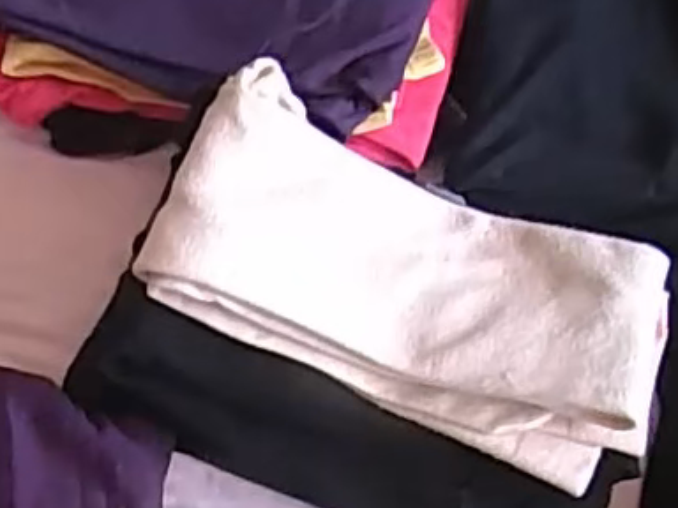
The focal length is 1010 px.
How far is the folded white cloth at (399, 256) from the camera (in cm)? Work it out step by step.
Edge pixels: (178, 164), (653, 398)
True size ≈ 25.2 cm
Size in the image = √((653 − 178)² + (398 − 164)²) = 530 px
Depth = focal length × true size ÷ size in the image = 1010 × 25.2 ÷ 530 = 48.0 cm
